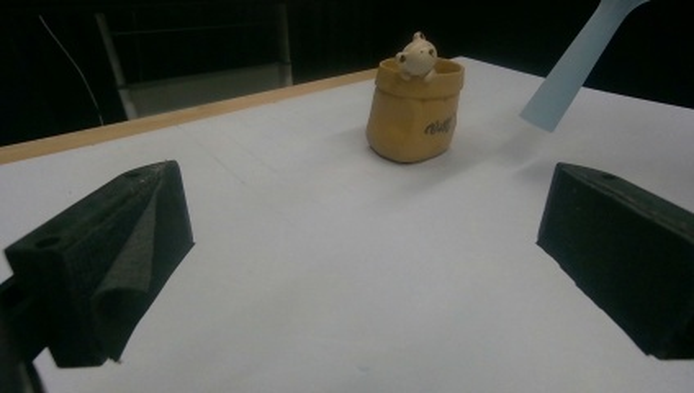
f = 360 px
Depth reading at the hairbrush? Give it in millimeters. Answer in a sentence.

It's about 282 millimetres away.

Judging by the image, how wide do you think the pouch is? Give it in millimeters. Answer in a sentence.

I'd put it at 73 millimetres.

